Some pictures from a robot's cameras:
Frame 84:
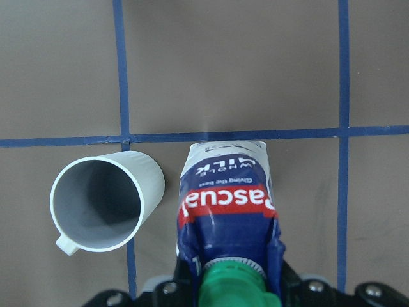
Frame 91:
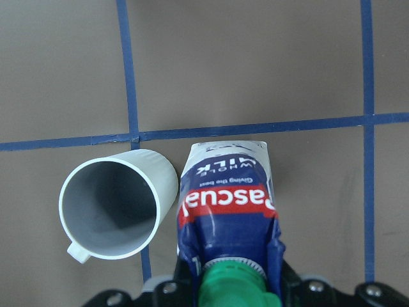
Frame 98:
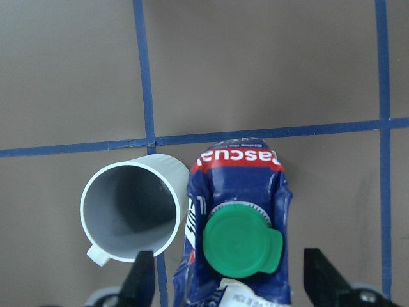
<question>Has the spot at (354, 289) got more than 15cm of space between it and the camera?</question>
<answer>no</answer>
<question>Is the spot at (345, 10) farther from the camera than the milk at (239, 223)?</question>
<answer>yes</answer>
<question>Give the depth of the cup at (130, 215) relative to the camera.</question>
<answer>Somewhere near 31.3cm.</answer>
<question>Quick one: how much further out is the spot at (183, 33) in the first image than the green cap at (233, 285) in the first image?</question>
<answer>Roughly 20.5cm farther from the camera.</answer>
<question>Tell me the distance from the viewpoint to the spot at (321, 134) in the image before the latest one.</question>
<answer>I'd estimate 30.1cm.</answer>
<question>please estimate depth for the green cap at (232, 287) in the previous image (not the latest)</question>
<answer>It's roughly 11.9cm from the lens.</answer>
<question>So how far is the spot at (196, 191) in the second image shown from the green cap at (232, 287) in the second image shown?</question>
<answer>4.7cm or so.</answer>
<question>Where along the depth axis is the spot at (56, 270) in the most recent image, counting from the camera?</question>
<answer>Estimated at 36.3cm.</answer>
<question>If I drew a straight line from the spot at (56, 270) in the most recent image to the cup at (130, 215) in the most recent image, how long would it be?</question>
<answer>The distance is about 14.0cm.</answer>
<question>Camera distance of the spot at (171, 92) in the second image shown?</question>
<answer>Depth: 31.3cm.</answer>
